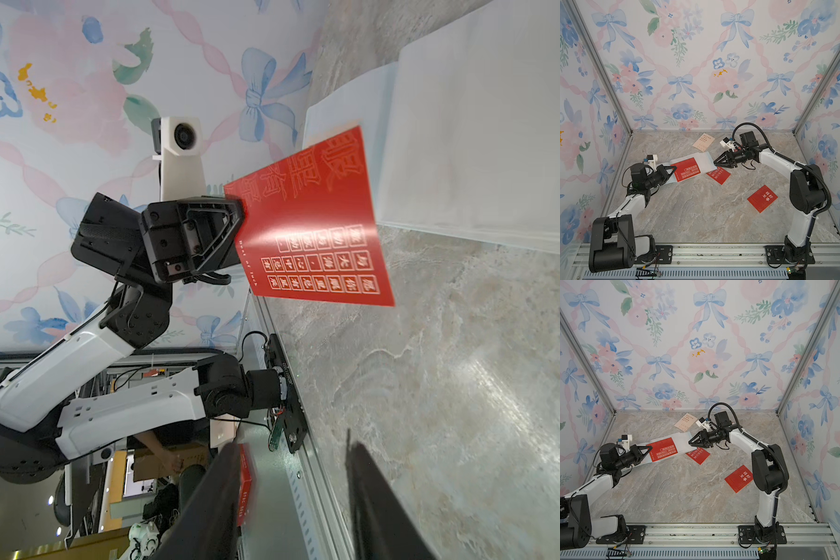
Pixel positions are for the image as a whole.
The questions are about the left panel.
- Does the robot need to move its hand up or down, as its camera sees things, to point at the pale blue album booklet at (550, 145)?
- up
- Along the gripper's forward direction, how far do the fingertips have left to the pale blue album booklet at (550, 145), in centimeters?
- 14.3 cm
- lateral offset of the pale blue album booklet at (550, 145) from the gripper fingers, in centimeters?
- 15.1 cm right
